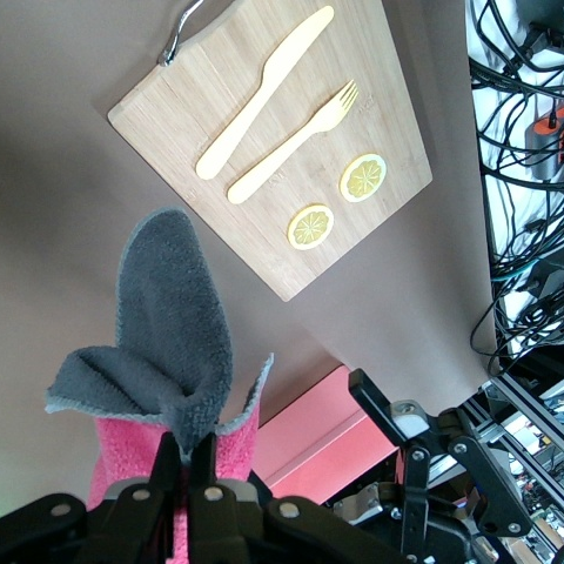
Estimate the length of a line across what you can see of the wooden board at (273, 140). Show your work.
Real size ≈ 24.5 cm
Opposite edges: (193, 209), (391, 42)
Size in the image = √((391 − 193)² + (209 − 42)²) = 259 px
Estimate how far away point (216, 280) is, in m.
0.539
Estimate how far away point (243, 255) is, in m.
0.525
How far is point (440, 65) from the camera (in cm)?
47.4
